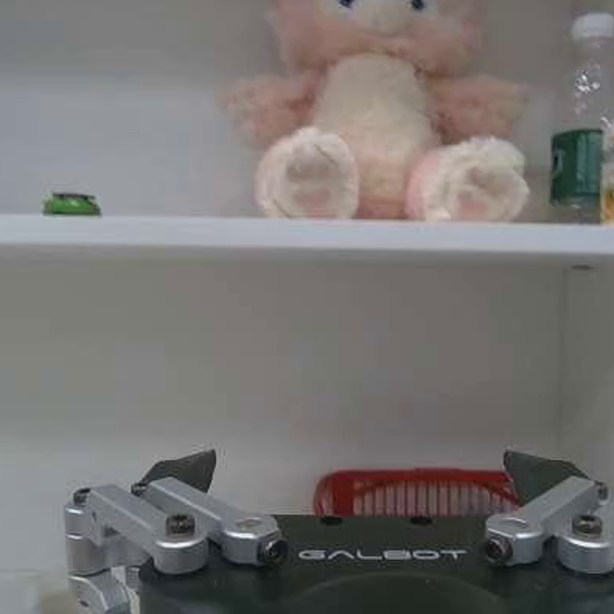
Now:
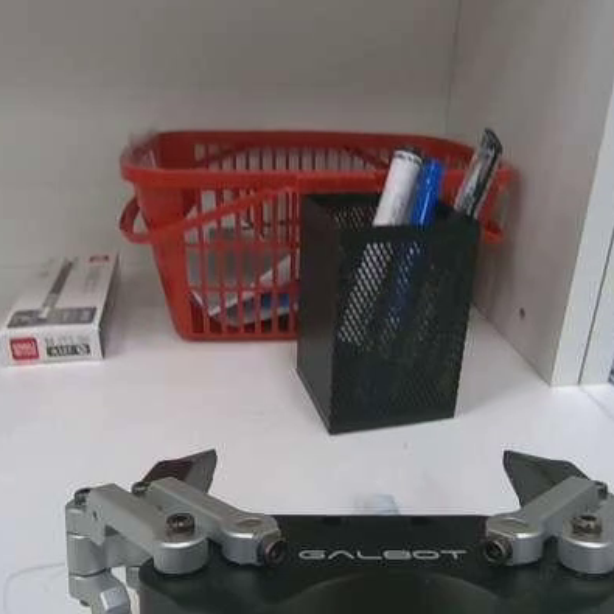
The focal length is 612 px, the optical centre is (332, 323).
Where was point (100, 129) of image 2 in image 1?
[282, 466]
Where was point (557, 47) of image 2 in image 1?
out of view
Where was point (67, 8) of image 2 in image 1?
[269, 383]
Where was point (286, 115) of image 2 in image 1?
[426, 455]
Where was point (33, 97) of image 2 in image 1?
[237, 443]
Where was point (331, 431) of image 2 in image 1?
out of view
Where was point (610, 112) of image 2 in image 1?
out of view
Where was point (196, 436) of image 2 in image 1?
out of view
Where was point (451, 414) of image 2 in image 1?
out of view
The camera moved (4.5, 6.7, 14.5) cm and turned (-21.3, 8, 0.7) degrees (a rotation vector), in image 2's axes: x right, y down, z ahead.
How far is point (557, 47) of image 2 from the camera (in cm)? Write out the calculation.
Same point in image 1: out of view, so can't triangulate
Depth ≈ 34.5 cm
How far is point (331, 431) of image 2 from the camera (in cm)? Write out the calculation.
Same point in image 1: out of view, so can't triangulate
Depth ≈ 31.1 cm
